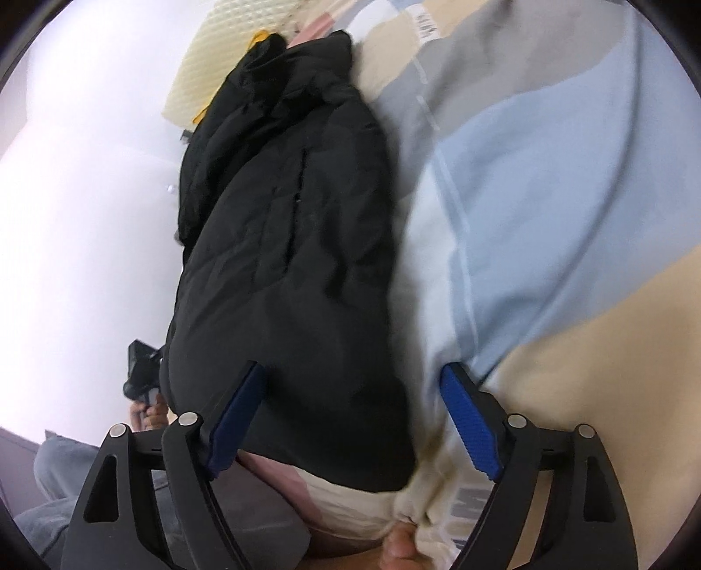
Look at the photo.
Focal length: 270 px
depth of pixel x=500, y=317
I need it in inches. 3.8 in.
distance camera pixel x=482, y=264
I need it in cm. 10.4 cm.
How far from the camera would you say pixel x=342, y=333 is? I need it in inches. 4.7 in.
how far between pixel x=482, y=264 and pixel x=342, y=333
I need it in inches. 2.7 in.
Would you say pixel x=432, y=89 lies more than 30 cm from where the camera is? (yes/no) No.
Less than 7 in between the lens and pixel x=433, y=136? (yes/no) Yes.
